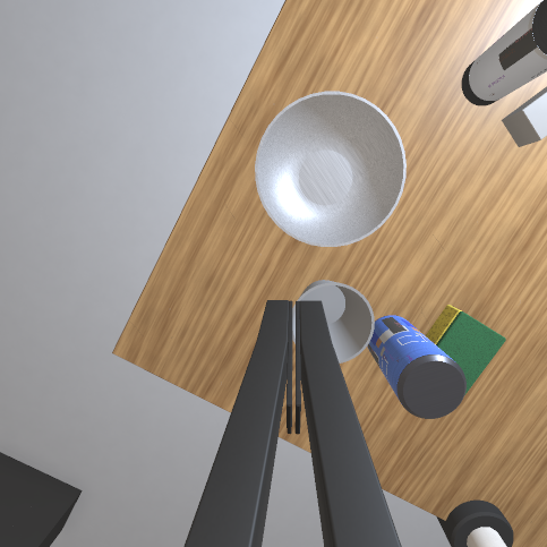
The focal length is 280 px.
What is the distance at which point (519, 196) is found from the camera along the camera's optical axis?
338mm

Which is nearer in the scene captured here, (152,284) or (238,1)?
(152,284)

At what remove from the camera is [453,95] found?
32.3cm

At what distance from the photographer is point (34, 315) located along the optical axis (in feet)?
3.588

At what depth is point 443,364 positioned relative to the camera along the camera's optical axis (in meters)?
0.259

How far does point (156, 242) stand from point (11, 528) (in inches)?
41.07

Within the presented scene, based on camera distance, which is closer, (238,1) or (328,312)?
(328,312)

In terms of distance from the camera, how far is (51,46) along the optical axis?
0.919m

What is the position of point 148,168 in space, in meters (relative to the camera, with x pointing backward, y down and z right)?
(-0.968, -0.359, -0.416)

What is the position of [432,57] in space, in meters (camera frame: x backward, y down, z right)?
(-0.317, -0.261, 0.193)

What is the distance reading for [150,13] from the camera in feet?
2.882

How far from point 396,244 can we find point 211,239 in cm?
24.4

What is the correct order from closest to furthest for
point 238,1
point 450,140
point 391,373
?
point 391,373 → point 450,140 → point 238,1

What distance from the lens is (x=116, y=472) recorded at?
1193mm

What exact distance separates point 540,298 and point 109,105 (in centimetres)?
121.8

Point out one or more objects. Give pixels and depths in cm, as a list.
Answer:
- sponge [466, 341]: 34.2 cm
- cup [342, 316]: 37.5 cm
- bowl [330, 169]: 34.5 cm
- bottle [541, 37]: 21.5 cm
- can [417, 368]: 26.1 cm

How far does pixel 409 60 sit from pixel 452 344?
0.352 meters

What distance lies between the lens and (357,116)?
30.8 cm
